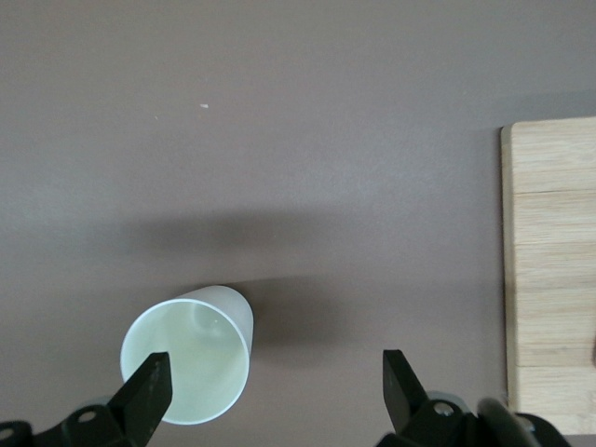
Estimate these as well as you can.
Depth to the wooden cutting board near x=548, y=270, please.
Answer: 26.6 centimetres
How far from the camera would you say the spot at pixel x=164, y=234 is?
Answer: 28.6 centimetres
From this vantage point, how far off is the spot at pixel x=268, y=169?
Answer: 28.1 centimetres
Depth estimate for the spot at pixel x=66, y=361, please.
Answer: 29.5 centimetres
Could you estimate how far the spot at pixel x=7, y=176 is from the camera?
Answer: 28.8 centimetres
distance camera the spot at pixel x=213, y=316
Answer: 28.8 centimetres
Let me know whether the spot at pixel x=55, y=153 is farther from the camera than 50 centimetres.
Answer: no
